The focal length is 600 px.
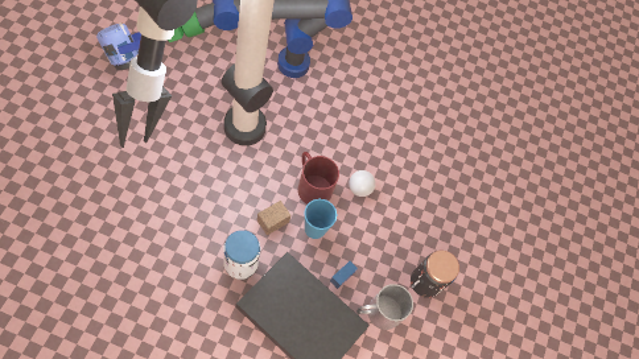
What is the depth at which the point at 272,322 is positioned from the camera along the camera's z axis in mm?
1316

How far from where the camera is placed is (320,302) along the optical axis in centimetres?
135.0

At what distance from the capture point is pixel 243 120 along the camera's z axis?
146.9 cm

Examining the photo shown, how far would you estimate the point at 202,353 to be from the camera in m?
1.304

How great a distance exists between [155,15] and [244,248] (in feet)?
1.705

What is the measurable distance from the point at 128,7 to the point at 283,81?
1.549 ft

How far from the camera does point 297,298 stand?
4.419 feet

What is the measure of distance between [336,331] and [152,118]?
60.5 cm

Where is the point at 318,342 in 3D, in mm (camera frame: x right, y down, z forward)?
(-3, 361, 1311)

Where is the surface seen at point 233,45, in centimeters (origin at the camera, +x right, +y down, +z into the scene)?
(-23.9, -36.8, 166.8)

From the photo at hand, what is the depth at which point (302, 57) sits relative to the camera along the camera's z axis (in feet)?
5.278

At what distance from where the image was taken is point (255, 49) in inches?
48.46

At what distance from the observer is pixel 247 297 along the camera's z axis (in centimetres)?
133.2

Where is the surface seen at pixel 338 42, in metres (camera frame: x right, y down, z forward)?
(0.054, -0.389, 1.725)

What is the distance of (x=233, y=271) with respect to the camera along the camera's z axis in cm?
133.8
